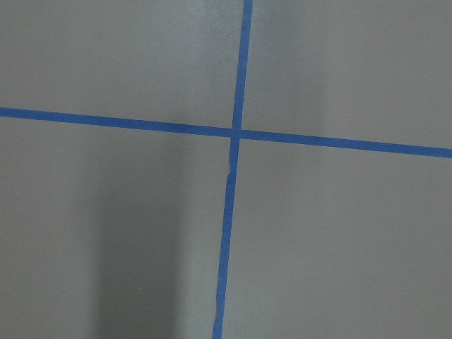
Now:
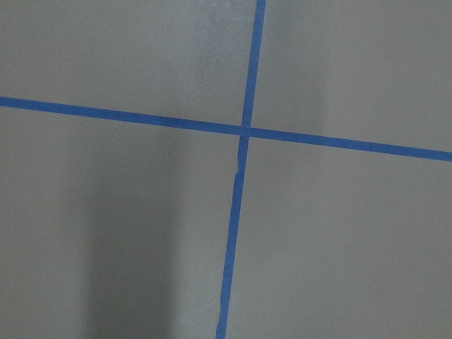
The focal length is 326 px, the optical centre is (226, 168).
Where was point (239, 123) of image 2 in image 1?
[230, 126]
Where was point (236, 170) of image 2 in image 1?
[228, 171]
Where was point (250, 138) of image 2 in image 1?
[241, 140]
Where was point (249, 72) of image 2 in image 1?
[238, 76]
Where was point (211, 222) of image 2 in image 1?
[205, 223]
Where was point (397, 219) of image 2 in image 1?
[389, 215]
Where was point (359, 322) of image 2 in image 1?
[353, 318]
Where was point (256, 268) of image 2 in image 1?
[250, 267]
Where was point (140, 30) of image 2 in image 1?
[132, 39]
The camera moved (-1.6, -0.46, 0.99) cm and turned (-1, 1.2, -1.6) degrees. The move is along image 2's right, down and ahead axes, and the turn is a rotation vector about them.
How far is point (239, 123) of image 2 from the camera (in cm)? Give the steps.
Same point in image 1: (230, 126)
Lens distortion: small
Corrected for the turn = (230, 126) rotated by (1, -1.2, 1.6) degrees = (224, 120)
Disparity in x = 224 - 239 = -15 px
Pixels from centre = 224 - 226 = -2 px
Depth = (focal length * move right - pixels from centre * move ahead) / disparity = (326 * (-1.6) - (-2) * 0.99) / (-15) = (-521.6 - (-1.98)) / (-15) = -519.62 / (-15) = 34.6 cm
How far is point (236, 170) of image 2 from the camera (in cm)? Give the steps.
Same point in image 1: (228, 171)
Lens distortion: small
Corrected for the turn = (228, 171) rotated by (1, -1.2, 1.6) degrees = (221, 165)
Disparity in x = 221 - 236 = -15 px
Pixels from centre = 221 - 226 = -5 px
Depth = (focal length * move right - pixels from centre * move ahead) / disparity = (326 * (-1.6) - (-5) * 0.99) / (-15) = (-521.6 - (-4.95)) / (-15) = -516.65 / (-15) = 34.4 cm
